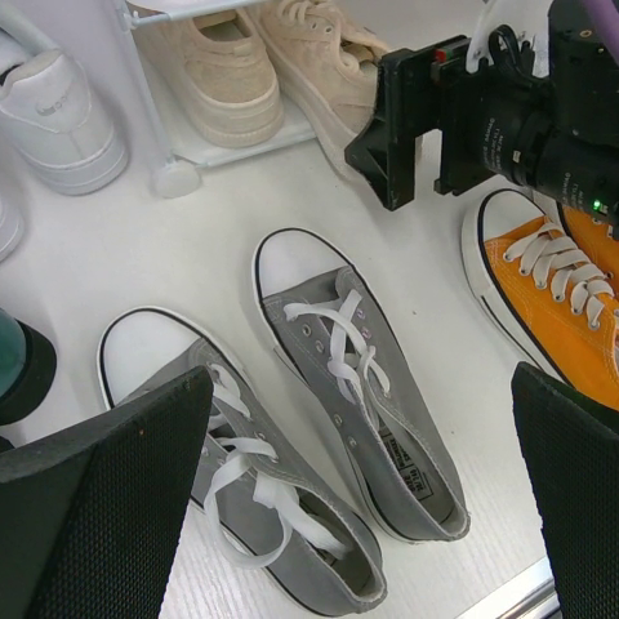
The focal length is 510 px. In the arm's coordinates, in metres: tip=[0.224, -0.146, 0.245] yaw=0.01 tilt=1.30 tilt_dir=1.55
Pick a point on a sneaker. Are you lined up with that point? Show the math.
Sneaker: pixel (22, 83)
Where the gripper would land if lowered vertically: (320, 469)
Offset right in the image: about -0.209 m
Offset up in the image: about 0.226 m
Image right, in the arm's axes = (cos(yaw), sin(yaw)) = (cos(0.01), sin(0.01)) = (1.000, 0.010)
Image up, in the arm's axes = (-sin(yaw), cos(yaw)) = (-0.010, 1.000)
Move = offset right * image right + offset up * image up = -0.209 * (1.000, 0.010) + 0.226 * (-0.010, 1.000) = (-0.211, 0.224) m
Target = tip + move = (0.224, -0.146) + (-0.211, 0.224) = (0.013, 0.078) m
Distance to move = sqrt((-0.211)^2 + 0.224^2) = 0.308 m
Lined up (within 0.02 m)? 0.308 >= 0.02, so no
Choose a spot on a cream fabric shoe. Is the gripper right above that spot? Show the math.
Cream fabric shoe: pixel (210, 58)
Where the gripper would land if lowered vertically: (320, 469)
Offset right in the image: about -0.099 m
Offset up in the image: about 0.293 m
Image right, in the arm's axes = (cos(yaw), sin(yaw)) = (cos(0.01), sin(0.01)) = (1.000, 0.010)
Image up, in the arm's axes = (-sin(yaw), cos(yaw)) = (-0.010, 1.000)
Move = offset right * image right + offset up * image up = -0.099 * (1.000, 0.010) + 0.293 * (-0.010, 1.000) = (-0.102, 0.292) m
Target = tip + move = (0.224, -0.146) + (-0.102, 0.292) = (0.122, 0.146) m
Distance to move = sqrt((-0.102)^2 + 0.292^2) = 0.309 m
Lined up (within 0.02 m)? 0.309 >= 0.02, so no
